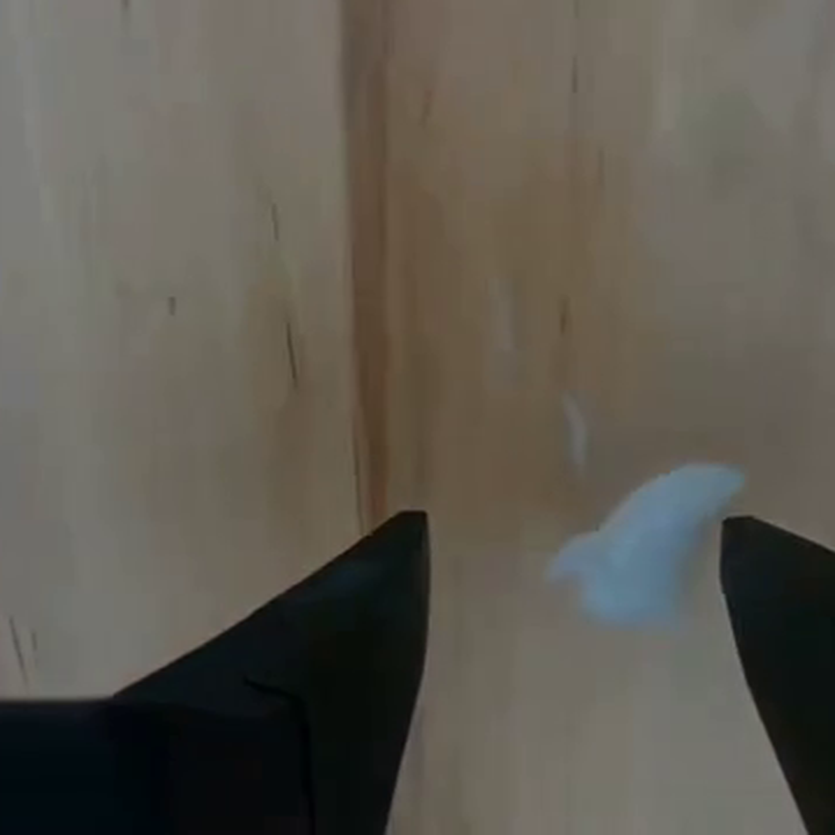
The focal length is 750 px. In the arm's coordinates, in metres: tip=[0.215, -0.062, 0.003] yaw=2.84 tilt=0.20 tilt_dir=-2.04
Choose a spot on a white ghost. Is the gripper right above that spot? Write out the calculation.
White ghost: pixel (627, 557)
Spot straight below the gripper: (585, 525)
Error right in the image ≈ 0.007 m
Error up in the image ≈ -0.006 m
Image right, in the arm's axes = (cos(yaw), sin(yaw)) = (cos(2.84), sin(2.84)) = (-0.955, 0.297)
Image up, in the arm's axes = (-sin(yaw), cos(yaw)) = (-0.297, -0.955)
Move = error right · image right + error up · image up = 0.007 · (-0.955, 0.297) + (-0.006) · (-0.297, -0.955) = (-0.005, 0.008) m
New position = tip + move = (0.215, -0.062) + (-0.005, 0.008) = (0.210, -0.054) m
Length of the move = √((-0.005)² + 0.008²) = 0.009 m
Lined up (within 0.02 m)? 0.009 < 0.02, so yes
